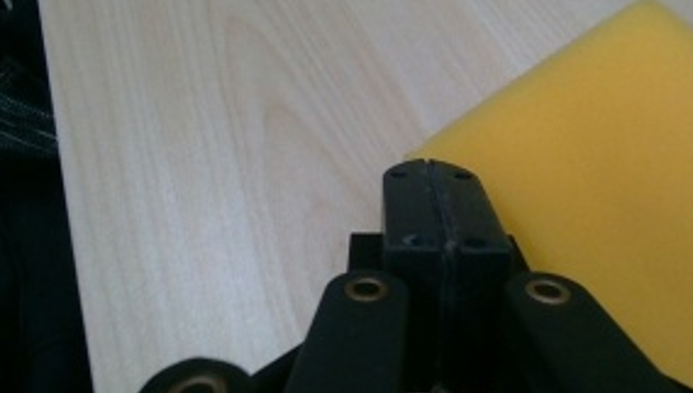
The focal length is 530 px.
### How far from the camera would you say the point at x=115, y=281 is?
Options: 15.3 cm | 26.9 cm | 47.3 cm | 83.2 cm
15.3 cm

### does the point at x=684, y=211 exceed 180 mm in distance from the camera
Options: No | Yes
No

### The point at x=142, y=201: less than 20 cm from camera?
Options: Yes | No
Yes

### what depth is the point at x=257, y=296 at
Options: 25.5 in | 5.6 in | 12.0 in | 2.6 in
5.6 in

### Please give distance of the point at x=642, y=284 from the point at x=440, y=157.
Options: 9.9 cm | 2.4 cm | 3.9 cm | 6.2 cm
6.2 cm

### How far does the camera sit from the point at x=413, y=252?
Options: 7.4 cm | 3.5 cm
7.4 cm

